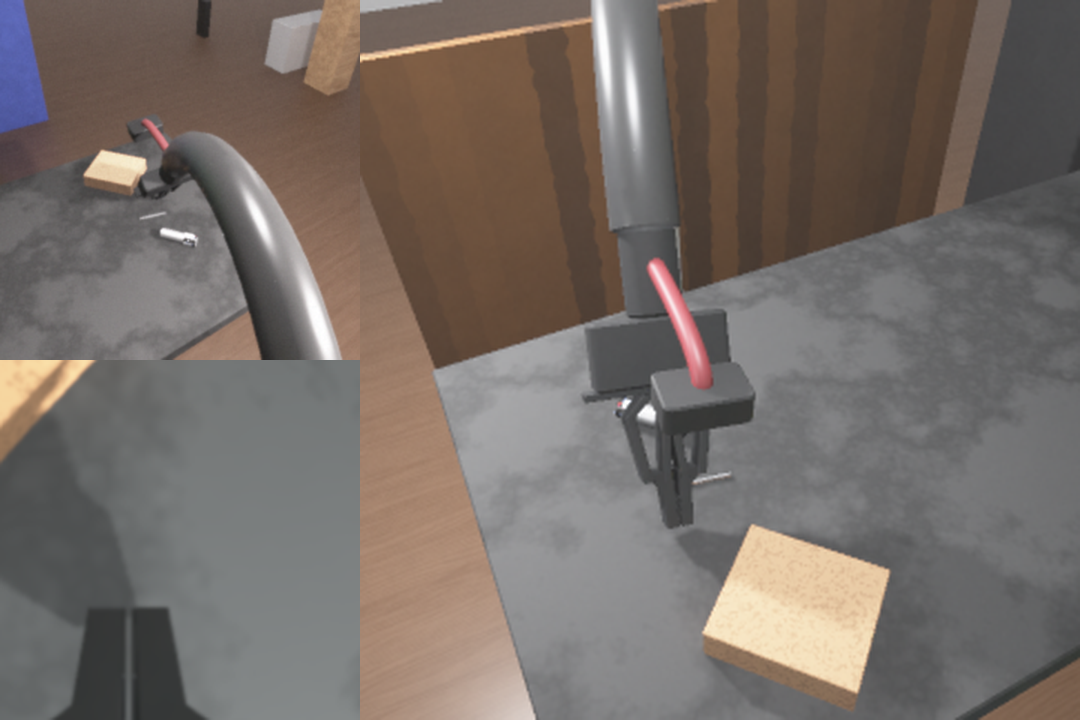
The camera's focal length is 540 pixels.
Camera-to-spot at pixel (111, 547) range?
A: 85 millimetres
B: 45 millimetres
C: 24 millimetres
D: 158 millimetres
D
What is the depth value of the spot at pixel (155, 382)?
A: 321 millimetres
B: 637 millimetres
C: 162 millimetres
C
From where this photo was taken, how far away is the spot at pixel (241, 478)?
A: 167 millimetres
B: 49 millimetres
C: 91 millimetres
A
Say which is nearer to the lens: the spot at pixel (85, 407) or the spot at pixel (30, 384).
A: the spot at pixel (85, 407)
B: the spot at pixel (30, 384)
B
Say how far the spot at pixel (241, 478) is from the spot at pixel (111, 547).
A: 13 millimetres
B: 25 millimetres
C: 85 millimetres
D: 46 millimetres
D
